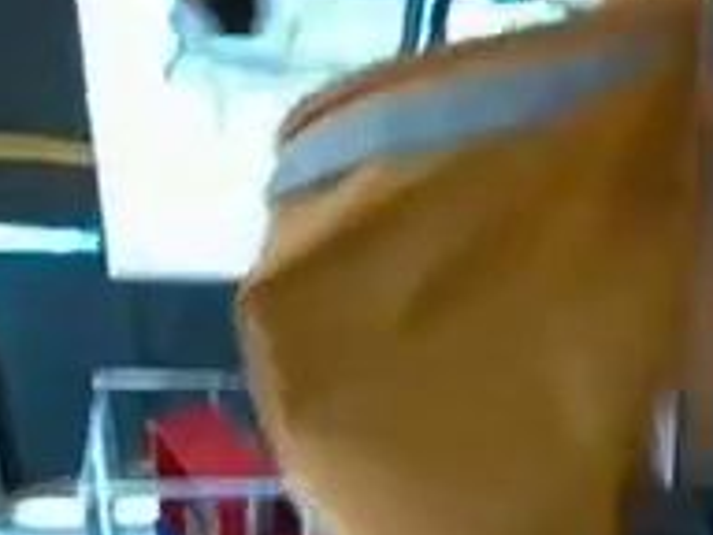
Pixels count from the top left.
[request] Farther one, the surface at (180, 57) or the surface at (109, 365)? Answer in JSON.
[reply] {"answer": "surface at (109, 365)"}
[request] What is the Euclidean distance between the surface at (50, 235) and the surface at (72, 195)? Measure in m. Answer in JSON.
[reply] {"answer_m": 0.17}
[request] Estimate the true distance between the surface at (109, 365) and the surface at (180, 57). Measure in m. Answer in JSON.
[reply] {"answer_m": 1.25}
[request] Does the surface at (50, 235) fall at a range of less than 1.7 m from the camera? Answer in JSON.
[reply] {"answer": false}
